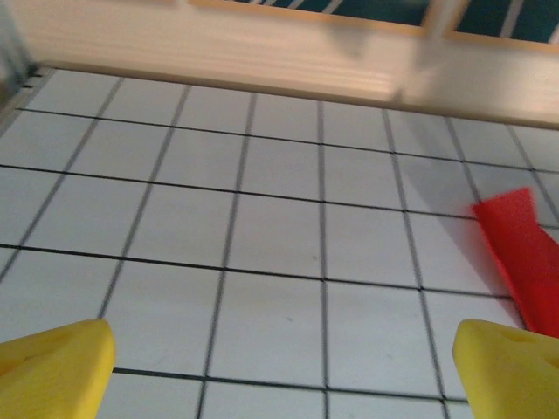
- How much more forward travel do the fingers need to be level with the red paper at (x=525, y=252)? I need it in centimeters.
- 23.4 cm
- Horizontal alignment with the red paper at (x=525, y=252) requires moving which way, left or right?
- Right
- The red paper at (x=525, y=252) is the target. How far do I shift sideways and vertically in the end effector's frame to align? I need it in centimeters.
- Right 25.6 cm, down 12.5 cm
